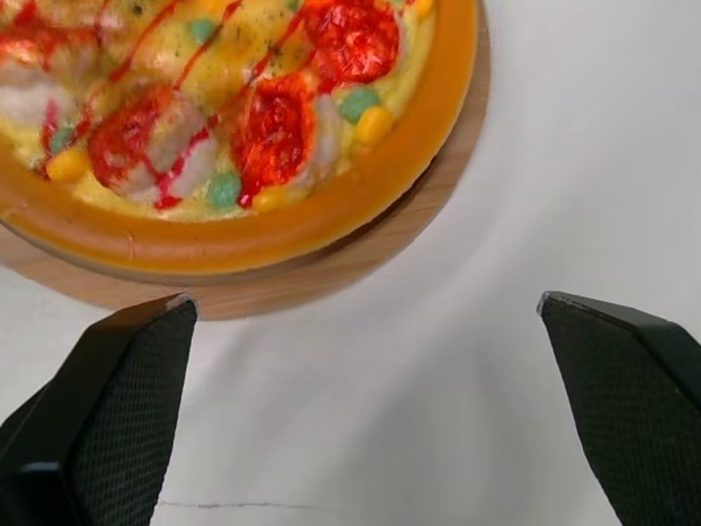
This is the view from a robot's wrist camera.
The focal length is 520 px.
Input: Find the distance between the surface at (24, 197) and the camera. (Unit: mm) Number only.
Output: 131
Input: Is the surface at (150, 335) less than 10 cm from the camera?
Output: Yes
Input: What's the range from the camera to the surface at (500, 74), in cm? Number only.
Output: 19.9
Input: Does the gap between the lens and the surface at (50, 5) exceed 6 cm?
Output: Yes
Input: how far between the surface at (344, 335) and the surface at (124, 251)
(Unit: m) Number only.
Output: 0.073
